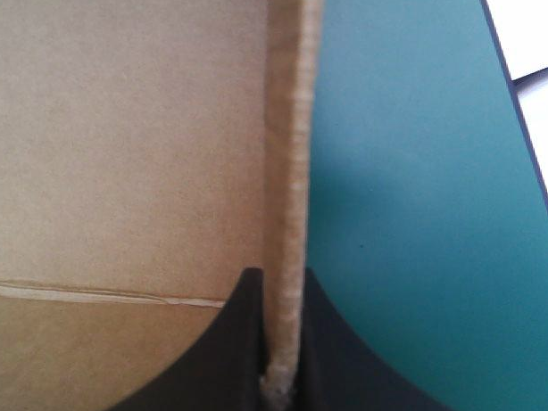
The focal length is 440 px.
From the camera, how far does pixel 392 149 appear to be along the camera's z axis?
17.4 centimetres

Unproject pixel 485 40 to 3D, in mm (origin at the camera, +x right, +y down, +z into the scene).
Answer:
(79, -62, 164)

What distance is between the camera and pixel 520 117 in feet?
0.56

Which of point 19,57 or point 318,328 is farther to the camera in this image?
point 19,57

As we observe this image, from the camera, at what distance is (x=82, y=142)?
0.571ft

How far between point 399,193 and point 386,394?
0.12 m

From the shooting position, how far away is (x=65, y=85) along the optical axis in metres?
0.17

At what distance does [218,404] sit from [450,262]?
14.4cm

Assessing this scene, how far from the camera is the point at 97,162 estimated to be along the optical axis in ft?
0.58

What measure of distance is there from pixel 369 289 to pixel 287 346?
10.4 centimetres

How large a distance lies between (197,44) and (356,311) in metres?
0.13

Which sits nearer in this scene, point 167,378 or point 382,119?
point 167,378

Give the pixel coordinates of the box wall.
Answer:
(294, 169)

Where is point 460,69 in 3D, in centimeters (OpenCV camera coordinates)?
(7.1, -5.2, 16.6)

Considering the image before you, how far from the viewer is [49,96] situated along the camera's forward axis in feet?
0.56

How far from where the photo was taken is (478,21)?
162mm

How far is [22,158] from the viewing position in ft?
0.58
